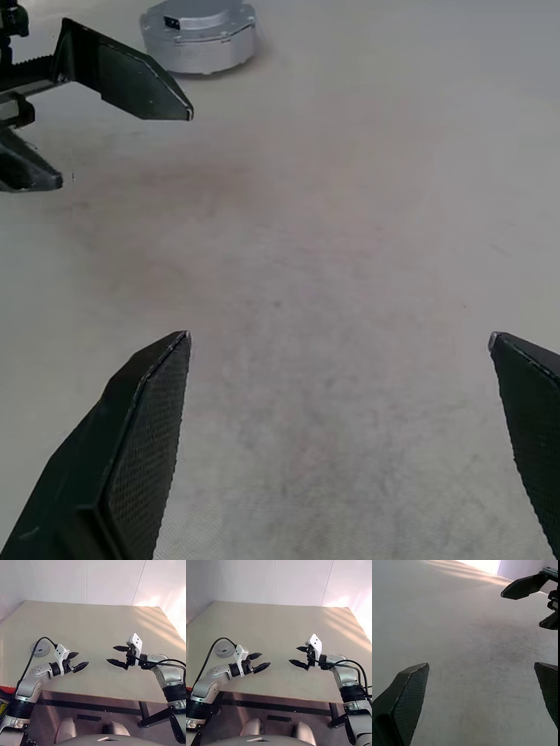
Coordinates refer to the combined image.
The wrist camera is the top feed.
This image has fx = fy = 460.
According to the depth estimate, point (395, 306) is 20.7 centimetres from the camera.
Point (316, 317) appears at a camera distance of 20.3 centimetres.
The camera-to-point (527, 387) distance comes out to 8.6 centimetres.
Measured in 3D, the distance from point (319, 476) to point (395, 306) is 8.4 centimetres.
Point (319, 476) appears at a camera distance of 15.7 centimetres.
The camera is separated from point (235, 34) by 35.7 centimetres.
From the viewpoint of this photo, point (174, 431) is 9.0 centimetres away.
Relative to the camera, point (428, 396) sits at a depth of 17.5 centimetres.
